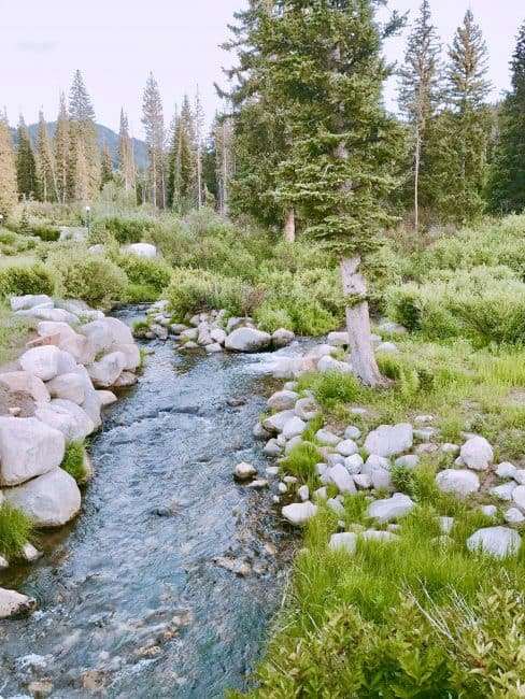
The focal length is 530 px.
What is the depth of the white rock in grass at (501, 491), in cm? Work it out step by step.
Edges: (489, 492), (513, 492)
True size ≈ 27.9 cm
Apparent size = 513 - 489 = 24 px
Distance = focal length × true size / apparent size = 530 × 27.9 / 24 = 616.1 cm
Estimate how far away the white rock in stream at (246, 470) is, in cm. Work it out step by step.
Edges: (233, 471), (256, 471)
True size ≈ 34.6 cm
Apparent size = 256 - 233 = 23 px
Distance = focal length × true size / apparent size = 530 × 34.6 / 23 = 797.3 cm
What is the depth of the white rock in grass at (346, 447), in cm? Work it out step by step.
Edges: (335, 449), (358, 449)
True size ≈ 32.3 cm
Apparent size = 358 - 335 = 23 px
Distance = focal length × true size / apparent size = 530 × 32.3 / 23 = 744.3 cm
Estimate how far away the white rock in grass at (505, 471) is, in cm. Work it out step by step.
Edges: (494, 470), (517, 470)
True size ≈ 27.4 cm
Apparent size = 517 - 494 = 23 px
Distance = focal length × true size / apparent size = 530 × 27.4 / 23 = 631.4 cm
